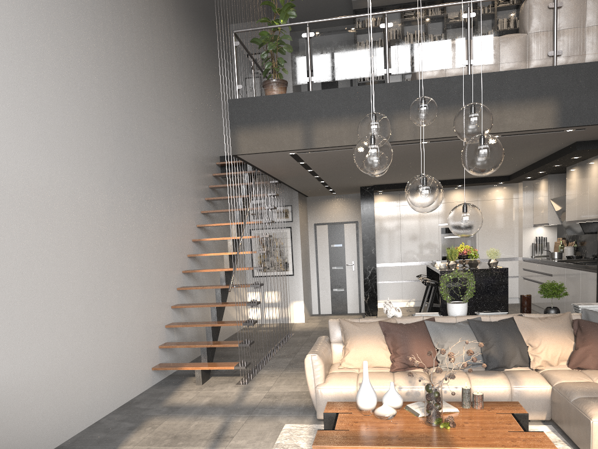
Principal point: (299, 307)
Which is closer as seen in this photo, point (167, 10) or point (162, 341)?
point (162, 341)

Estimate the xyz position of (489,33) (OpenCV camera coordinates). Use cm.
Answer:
(195, -281, 522)

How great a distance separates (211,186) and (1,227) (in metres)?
4.92

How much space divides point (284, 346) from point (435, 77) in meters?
4.46

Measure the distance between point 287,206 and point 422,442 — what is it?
7743 millimetres

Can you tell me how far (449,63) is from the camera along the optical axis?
5.32 m

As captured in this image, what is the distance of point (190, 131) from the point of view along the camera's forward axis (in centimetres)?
776

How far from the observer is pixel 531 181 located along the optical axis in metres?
9.37

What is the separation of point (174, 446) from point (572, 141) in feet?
18.3

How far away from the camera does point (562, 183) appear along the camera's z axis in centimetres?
850

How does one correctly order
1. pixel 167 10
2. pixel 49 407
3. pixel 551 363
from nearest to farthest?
pixel 49 407, pixel 551 363, pixel 167 10

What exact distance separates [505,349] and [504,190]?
6.02 metres

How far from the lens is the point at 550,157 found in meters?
6.97

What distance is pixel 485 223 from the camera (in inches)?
389

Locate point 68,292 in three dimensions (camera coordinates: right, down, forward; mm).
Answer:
(-2091, -143, 4639)

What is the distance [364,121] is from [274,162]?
3.29m

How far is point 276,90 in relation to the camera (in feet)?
19.3

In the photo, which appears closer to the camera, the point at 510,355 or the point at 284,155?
the point at 510,355

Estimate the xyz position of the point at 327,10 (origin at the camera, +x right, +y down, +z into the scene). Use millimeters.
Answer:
(534, -5606, 9640)

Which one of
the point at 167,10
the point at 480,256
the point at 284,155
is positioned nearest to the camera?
the point at 284,155

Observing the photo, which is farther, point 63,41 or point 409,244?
point 409,244

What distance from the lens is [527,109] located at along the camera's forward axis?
17.0ft

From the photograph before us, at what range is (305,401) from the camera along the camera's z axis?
529 centimetres
